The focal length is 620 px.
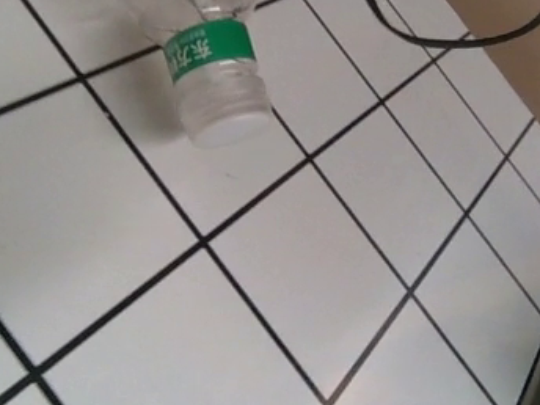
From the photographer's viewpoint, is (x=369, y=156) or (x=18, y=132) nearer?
(x=18, y=132)

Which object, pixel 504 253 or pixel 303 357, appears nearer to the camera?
pixel 303 357

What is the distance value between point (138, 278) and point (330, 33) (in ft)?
0.817

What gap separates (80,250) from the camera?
26.5 centimetres

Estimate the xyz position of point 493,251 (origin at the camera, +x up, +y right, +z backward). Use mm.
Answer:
(-35, 159, -447)

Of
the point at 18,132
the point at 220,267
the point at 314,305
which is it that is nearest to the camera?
the point at 18,132

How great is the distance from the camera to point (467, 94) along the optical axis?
52.0cm

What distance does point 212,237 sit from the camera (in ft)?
1.010

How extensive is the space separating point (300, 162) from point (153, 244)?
116 mm

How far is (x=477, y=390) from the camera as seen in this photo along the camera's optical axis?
0.376 metres

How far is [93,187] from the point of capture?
0.281m

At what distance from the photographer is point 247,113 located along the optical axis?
0.886ft

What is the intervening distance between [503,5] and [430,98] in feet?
0.655

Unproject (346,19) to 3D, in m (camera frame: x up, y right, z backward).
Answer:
(0.137, 0.057, -0.458)

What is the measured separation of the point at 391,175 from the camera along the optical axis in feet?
1.355

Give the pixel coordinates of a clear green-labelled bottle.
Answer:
(209, 69)

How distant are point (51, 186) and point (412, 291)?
0.721ft

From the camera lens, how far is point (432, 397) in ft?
1.153
